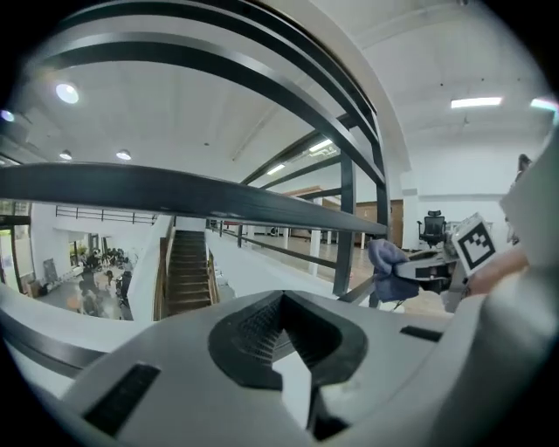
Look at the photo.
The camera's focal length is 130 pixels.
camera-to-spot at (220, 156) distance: 5.3 m
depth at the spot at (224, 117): 3.2 m
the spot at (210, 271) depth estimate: 3.6 m
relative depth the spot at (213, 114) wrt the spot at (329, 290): 2.4 m
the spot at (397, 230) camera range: 3.0 m
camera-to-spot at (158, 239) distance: 2.7 m
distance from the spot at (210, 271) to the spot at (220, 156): 4.9 m
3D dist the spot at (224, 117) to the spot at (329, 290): 4.9 m
